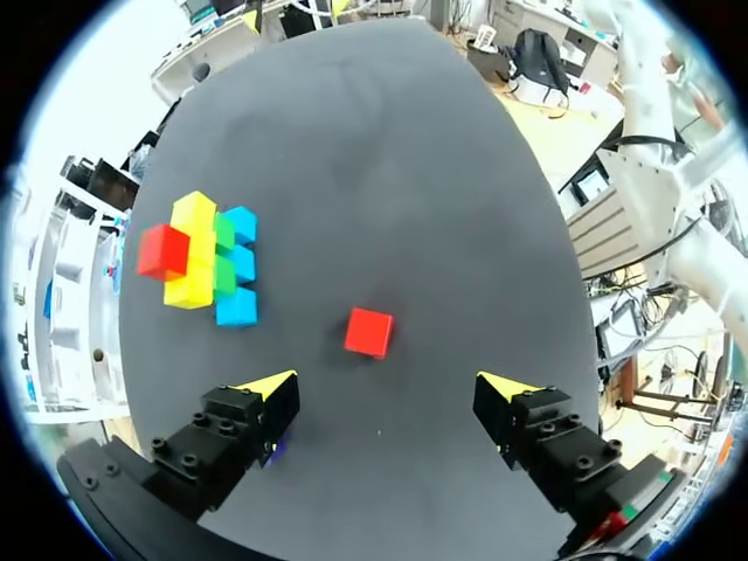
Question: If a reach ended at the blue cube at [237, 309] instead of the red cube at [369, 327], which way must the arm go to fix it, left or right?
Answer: Right

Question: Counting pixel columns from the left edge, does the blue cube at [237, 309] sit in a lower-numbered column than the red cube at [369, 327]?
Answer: Yes

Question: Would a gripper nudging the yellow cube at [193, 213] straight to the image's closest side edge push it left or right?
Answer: Left

